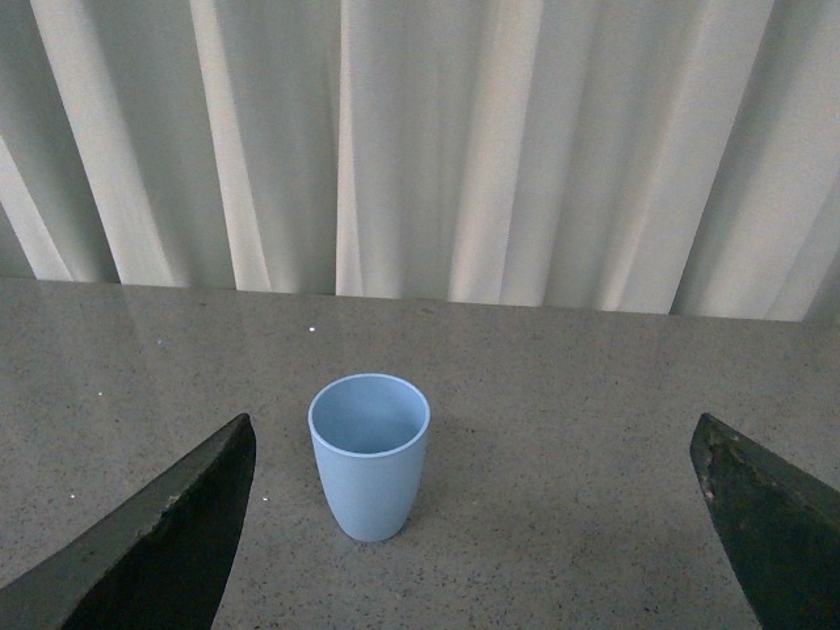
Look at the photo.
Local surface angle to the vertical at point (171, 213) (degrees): 6 degrees
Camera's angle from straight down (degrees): 59 degrees
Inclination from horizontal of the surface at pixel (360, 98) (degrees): 82 degrees
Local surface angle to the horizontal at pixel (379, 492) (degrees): 82 degrees
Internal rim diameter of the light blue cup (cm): 7.7 centimeters
